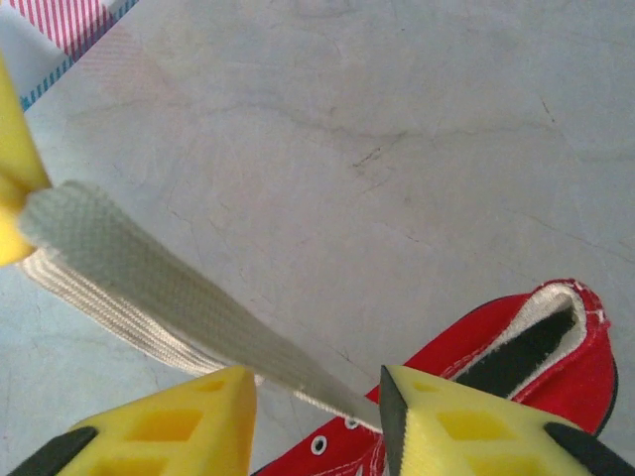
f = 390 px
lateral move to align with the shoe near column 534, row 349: right 3.0 inches
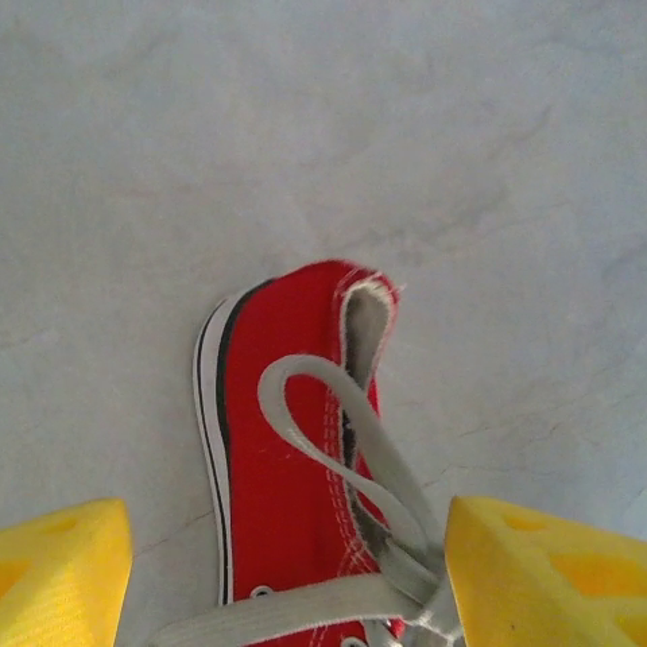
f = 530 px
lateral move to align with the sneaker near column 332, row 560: right 0.5 inches
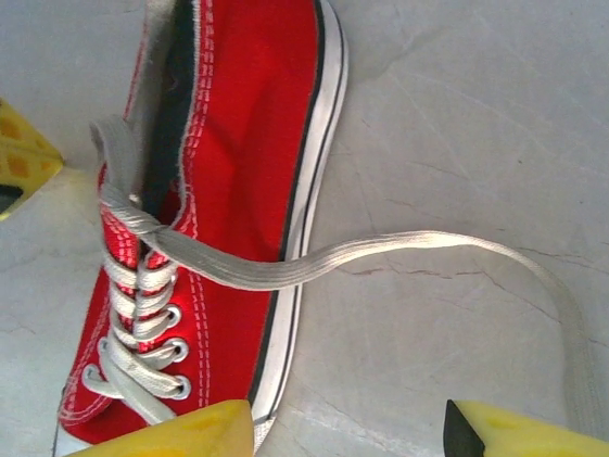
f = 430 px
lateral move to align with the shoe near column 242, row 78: left 1.4 inches
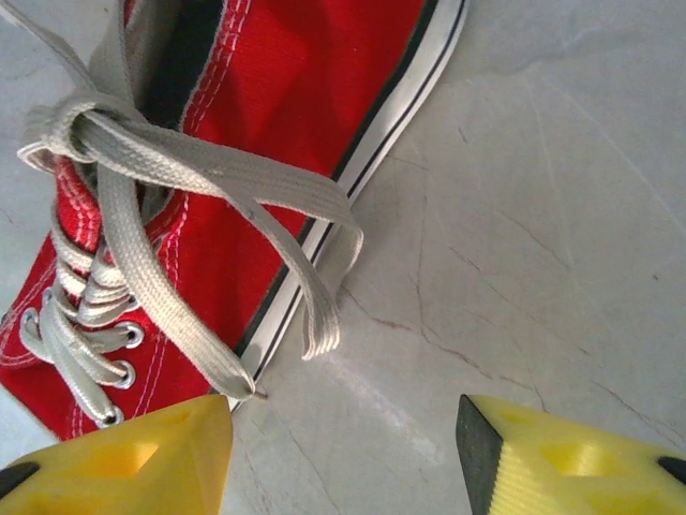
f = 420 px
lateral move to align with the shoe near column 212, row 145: left 1.1 inches
